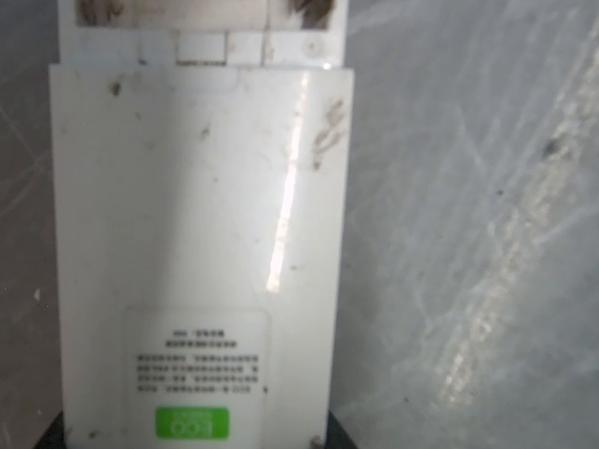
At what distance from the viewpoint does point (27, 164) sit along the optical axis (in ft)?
0.292

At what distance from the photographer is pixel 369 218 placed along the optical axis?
0.303 feet

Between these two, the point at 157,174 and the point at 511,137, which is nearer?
the point at 157,174

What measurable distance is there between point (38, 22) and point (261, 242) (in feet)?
0.250

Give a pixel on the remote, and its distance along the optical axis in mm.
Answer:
(194,200), 68 mm

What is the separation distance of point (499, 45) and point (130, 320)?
0.283 feet

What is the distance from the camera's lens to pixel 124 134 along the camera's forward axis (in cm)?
6.3

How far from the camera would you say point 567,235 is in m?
0.093

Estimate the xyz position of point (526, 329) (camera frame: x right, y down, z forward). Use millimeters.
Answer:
(45, 20, 97)

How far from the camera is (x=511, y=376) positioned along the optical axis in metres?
0.099

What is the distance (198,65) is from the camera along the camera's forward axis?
66 mm

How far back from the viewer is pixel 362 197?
9.1 centimetres

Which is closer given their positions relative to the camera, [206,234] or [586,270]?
[206,234]

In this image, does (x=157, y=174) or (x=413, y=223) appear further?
(x=413, y=223)

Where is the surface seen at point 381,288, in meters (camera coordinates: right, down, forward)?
(0.017, 0.013, 0.096)

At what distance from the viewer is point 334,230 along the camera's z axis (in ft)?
0.250

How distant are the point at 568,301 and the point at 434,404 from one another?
0.110ft
